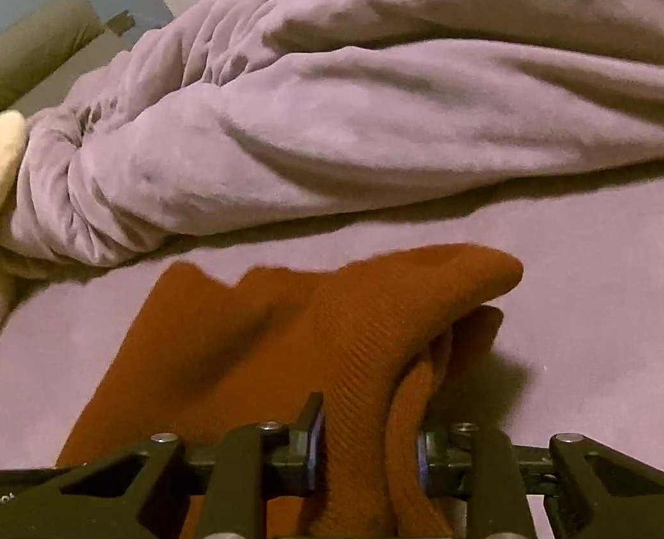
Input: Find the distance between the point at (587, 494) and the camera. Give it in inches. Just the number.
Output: 2.5
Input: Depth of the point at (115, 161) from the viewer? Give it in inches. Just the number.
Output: 19.4
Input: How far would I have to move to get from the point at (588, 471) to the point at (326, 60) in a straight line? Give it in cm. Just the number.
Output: 35.4
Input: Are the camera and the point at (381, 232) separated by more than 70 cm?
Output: Nope
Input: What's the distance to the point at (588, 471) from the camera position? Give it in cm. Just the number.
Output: 7.0
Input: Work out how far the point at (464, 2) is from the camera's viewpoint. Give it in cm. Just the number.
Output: 27.8
